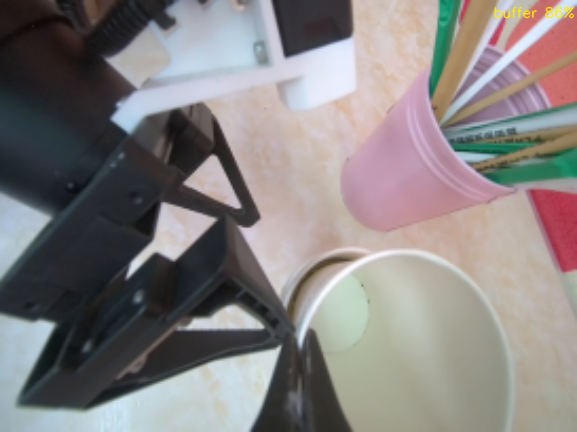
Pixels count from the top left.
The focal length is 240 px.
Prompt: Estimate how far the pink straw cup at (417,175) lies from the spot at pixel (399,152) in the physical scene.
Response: Around 2.1 centimeters.

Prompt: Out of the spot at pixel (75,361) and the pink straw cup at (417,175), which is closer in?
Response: The spot at pixel (75,361).

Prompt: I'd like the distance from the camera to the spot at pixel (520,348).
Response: Around 28.9 centimeters.

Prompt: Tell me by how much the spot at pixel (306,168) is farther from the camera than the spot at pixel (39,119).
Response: Around 22.5 centimeters.

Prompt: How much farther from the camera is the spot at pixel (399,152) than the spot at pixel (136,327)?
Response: Around 11.7 centimeters.

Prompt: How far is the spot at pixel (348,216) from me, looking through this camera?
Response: Around 29.1 centimeters.

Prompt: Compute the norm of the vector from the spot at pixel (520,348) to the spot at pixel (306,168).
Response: Around 33.3 centimeters.

